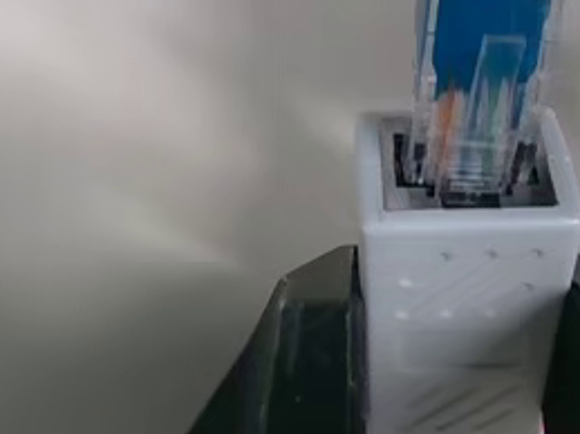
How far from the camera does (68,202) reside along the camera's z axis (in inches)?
4.55

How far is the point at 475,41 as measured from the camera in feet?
0.238

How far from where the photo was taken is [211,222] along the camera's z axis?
0.116 metres

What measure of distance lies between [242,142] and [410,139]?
4.3 centimetres

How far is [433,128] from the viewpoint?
7.9 cm

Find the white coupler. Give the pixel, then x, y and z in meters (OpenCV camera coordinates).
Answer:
(466,291), at (0.017, 0.007, 0.082)

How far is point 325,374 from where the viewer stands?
70 mm

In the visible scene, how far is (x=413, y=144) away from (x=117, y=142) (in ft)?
0.168

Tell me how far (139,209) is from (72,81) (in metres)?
0.021

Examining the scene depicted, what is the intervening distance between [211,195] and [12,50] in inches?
1.33

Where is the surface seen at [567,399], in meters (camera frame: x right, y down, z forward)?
(0.026, 0.017, 0.081)

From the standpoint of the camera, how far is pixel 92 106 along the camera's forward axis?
121mm

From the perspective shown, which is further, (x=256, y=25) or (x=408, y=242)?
(x=256, y=25)

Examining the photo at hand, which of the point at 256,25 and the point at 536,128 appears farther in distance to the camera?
the point at 256,25

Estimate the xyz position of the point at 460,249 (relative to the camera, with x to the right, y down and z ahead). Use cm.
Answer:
(1.5, 0.3, 7.9)

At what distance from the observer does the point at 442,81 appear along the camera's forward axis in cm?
7.5

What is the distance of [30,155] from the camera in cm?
11.8
